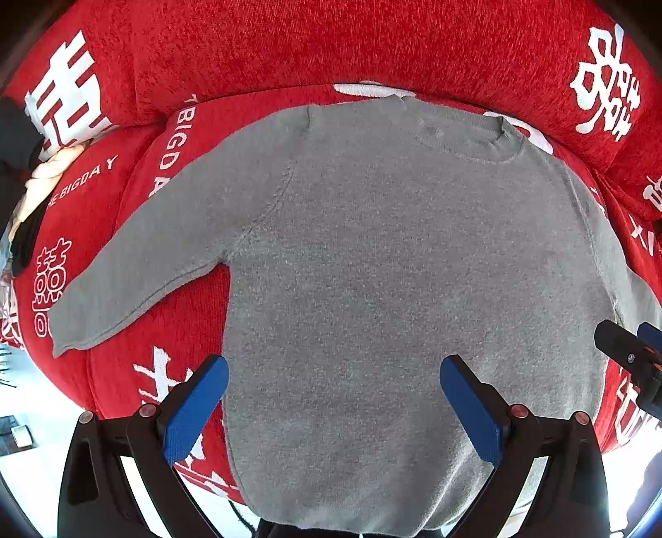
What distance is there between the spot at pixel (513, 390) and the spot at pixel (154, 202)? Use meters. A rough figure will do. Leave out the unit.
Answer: 0.40
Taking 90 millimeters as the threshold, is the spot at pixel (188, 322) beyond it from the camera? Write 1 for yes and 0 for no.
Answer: 1
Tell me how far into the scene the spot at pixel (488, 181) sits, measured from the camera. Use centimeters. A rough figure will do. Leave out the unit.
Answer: 21
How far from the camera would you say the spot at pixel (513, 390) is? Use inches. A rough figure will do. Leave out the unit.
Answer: 6
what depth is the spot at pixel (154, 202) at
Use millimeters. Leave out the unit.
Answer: 225
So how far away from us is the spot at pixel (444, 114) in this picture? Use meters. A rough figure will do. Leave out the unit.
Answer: 0.23
